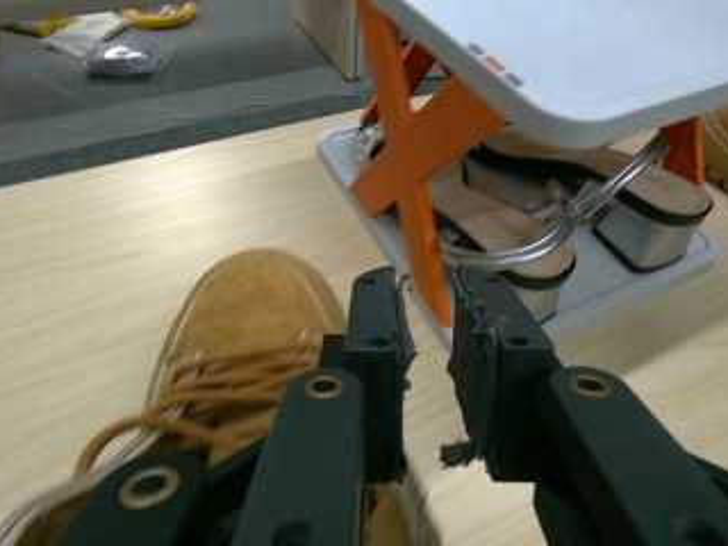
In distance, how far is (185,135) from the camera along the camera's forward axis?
1.498 m

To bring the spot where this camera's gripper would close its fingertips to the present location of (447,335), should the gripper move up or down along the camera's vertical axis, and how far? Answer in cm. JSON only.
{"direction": "down", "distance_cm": 3.1}

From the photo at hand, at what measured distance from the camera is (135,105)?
1.592m

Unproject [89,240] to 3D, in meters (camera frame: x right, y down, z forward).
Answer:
(-0.196, -0.024, 0.361)

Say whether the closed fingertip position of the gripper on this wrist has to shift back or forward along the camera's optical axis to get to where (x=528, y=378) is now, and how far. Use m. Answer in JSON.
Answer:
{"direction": "back", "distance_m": 0.035}

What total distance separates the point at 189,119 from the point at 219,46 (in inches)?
19.20

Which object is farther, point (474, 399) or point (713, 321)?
point (713, 321)

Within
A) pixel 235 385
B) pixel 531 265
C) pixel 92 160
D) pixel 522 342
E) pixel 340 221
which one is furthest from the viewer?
pixel 92 160

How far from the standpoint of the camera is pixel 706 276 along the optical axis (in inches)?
14.13

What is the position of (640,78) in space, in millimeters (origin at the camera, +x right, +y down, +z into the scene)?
(115, -81, 199)

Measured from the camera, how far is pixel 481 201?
326 millimetres

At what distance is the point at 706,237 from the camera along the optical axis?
367mm

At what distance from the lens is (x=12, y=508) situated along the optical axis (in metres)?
0.244

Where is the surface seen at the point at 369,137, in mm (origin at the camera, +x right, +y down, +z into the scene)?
(5, -103, 375)

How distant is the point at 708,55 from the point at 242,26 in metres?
2.082

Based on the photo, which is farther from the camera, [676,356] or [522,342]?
[676,356]

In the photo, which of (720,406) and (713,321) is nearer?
(720,406)

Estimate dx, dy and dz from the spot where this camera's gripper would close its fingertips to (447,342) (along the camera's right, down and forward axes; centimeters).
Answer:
(3.7, 3.6, 19.3)

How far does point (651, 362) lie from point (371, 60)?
257mm

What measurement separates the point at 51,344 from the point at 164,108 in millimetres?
1474

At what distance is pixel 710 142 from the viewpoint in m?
0.424

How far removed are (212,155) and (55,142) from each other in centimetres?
130.7

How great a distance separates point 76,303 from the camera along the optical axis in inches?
12.78

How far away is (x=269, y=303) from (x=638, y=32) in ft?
0.719

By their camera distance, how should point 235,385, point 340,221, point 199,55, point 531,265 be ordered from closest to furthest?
point 235,385 < point 531,265 < point 340,221 < point 199,55

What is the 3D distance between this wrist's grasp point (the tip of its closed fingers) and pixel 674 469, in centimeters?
6.5

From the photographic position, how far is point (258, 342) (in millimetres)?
216
